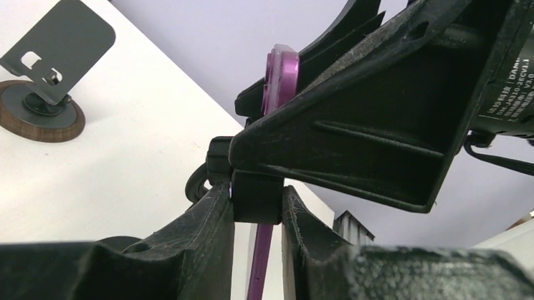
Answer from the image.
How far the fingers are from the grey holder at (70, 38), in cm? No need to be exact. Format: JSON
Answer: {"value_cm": 28}
